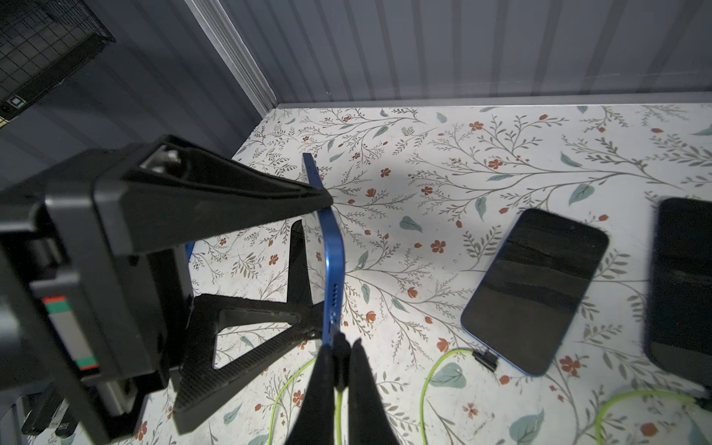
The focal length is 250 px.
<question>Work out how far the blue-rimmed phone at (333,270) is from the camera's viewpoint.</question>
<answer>9.6 cm</answer>
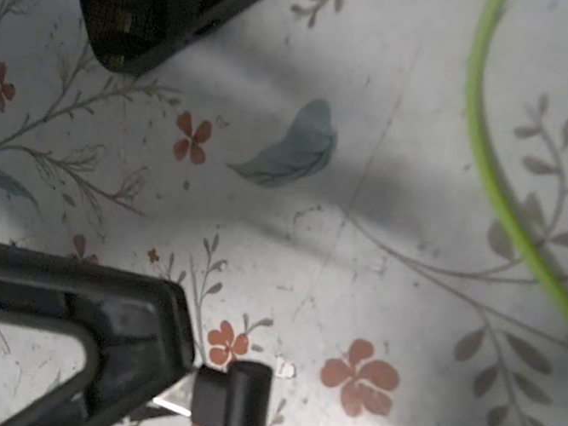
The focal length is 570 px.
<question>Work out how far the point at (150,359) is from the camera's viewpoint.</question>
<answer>8.8 cm</answer>
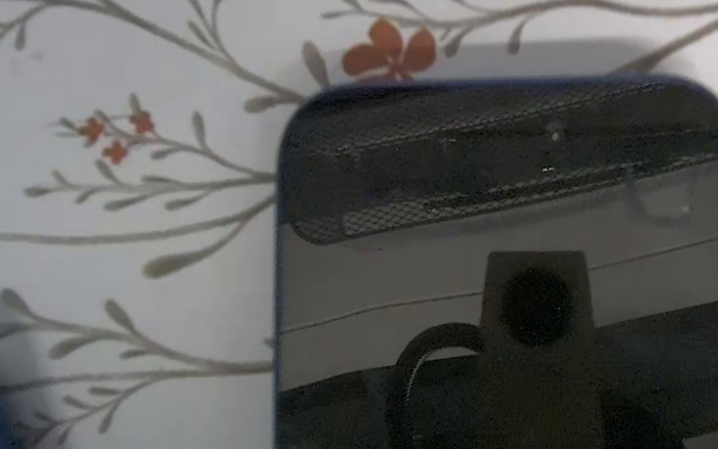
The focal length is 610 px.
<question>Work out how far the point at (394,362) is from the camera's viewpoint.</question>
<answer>8.7 cm</answer>
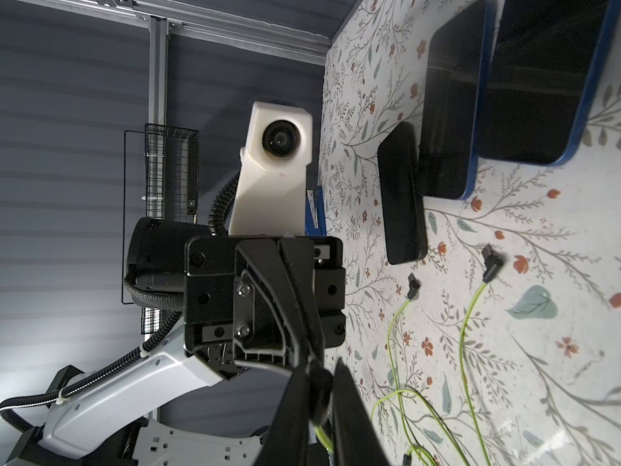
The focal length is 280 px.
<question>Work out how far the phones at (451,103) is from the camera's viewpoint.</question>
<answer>23.8 cm</answer>
